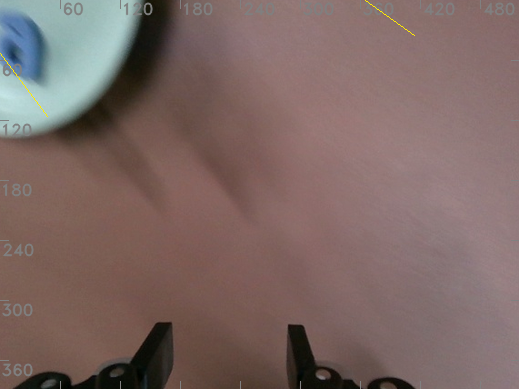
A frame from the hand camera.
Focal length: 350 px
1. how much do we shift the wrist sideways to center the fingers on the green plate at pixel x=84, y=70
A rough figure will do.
Left: 8 cm.
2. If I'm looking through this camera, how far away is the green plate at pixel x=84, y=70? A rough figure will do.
20 cm.
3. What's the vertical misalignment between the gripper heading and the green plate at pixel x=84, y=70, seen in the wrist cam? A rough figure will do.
Up: 14 cm.
